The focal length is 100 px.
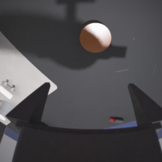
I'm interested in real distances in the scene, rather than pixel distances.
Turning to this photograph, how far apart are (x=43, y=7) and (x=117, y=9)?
4.07 inches

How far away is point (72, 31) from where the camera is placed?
13.7cm

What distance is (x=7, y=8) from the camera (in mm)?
108

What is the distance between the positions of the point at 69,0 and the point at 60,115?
10.65 inches

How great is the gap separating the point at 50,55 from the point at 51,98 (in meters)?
0.111

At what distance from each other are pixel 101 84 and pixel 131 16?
13.5cm

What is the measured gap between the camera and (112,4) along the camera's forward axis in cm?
10.6

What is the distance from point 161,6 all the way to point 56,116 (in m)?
0.351

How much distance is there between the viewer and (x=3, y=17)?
117 millimetres

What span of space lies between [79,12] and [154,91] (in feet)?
0.764

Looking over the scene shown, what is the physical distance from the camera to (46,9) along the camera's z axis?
0.116 m

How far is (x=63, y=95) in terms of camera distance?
223mm

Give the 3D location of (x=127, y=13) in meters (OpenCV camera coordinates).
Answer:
(0.063, -0.096, 0.112)

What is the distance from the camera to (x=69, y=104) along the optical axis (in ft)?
0.796

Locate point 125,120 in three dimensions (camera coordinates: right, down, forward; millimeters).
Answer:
(140, 128, 286)

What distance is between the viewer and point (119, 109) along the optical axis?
24.6 centimetres

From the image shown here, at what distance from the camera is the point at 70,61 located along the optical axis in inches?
6.66

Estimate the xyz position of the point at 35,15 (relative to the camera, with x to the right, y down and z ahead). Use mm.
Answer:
(-70, -98, 120)
